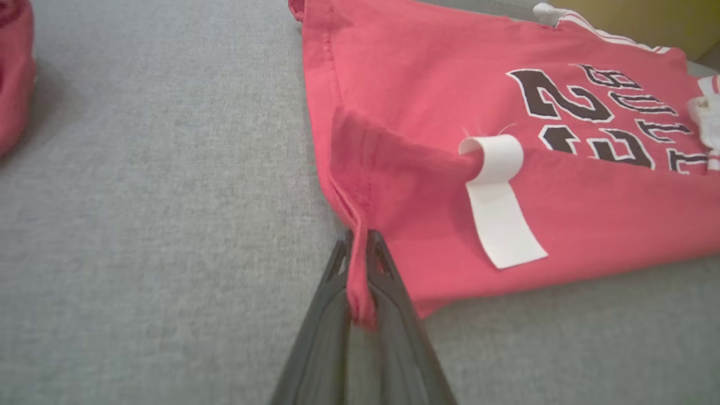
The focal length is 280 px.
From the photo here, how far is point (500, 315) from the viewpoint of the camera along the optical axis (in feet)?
0.36

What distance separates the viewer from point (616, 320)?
11.8 cm

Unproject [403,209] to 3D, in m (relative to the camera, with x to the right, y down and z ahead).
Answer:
(0.018, -0.002, 0.114)

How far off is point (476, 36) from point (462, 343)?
0.750 feet

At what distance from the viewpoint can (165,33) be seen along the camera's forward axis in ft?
0.57

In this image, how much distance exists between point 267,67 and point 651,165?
0.797 feet

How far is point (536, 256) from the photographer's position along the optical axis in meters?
0.12

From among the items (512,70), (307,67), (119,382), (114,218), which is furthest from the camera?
(512,70)

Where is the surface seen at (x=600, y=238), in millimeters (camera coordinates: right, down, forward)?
(112, 11, 125)

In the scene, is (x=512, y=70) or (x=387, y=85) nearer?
(x=387, y=85)

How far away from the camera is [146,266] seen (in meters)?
0.10

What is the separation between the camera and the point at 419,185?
114mm

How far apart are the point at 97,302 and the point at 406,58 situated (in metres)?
0.20

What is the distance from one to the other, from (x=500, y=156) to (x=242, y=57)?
0.524 feet

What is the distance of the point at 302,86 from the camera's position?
159 millimetres

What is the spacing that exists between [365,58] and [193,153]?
0.12 metres

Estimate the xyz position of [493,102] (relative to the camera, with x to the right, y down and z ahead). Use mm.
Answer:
(82, -69, 166)

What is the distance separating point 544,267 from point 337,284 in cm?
9.1

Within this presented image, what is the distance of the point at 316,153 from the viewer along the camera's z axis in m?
0.12

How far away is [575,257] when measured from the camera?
117 millimetres

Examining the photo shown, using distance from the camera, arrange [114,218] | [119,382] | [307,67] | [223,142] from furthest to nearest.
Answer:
1. [307,67]
2. [223,142]
3. [114,218]
4. [119,382]

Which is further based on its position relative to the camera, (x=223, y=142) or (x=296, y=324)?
(x=223, y=142)

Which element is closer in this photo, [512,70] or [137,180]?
[137,180]
